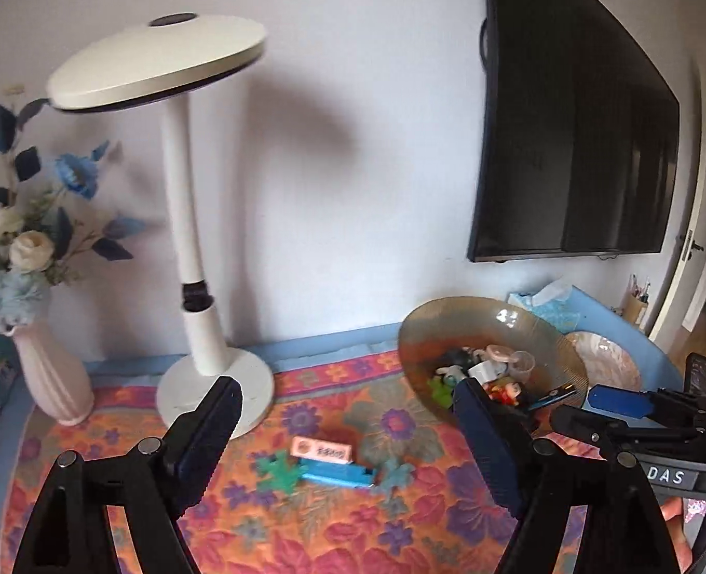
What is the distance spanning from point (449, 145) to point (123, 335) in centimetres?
58.0

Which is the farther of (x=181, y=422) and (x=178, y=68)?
(x=178, y=68)

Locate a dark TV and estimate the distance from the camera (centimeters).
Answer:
[572,130], 36.7 centimeters

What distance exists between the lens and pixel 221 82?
0.303 m

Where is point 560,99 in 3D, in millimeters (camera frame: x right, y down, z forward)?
(306, -276, 335)

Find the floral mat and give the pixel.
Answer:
(349, 546)

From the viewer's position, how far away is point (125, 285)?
1.202ft

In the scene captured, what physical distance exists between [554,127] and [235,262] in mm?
501

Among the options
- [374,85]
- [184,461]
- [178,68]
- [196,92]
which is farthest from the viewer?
[374,85]

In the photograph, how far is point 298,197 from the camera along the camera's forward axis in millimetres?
405

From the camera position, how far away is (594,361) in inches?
17.94

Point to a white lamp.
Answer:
(208,377)

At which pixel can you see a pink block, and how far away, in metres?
(321, 450), 0.276 metres

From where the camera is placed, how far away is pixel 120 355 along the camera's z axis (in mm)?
406

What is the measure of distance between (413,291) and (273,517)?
0.408 metres

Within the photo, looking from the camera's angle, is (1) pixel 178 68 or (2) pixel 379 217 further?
(2) pixel 379 217

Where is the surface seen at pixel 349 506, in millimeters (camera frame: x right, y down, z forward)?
(-2, 212, 256)

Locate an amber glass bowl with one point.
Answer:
(452, 328)

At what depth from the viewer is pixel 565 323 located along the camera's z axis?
51.7cm

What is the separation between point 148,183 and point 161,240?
79mm

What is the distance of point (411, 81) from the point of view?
371 millimetres

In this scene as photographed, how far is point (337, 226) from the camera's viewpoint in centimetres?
44.2

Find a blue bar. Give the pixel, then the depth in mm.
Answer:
(336, 474), 278 mm
